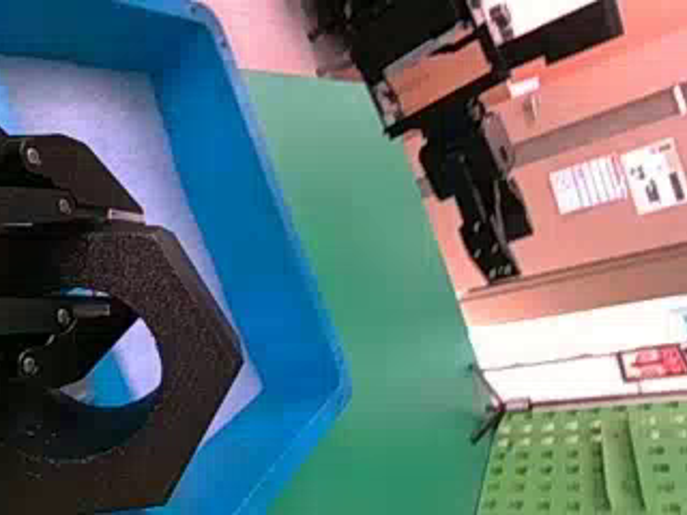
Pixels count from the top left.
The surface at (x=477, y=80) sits 34.4 cm from the camera.
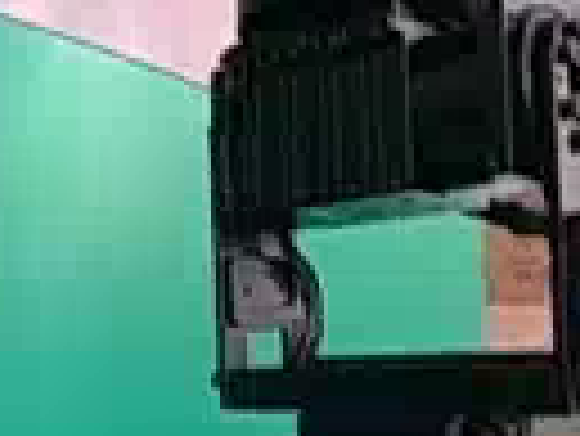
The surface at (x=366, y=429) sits 24.7 cm from the camera.
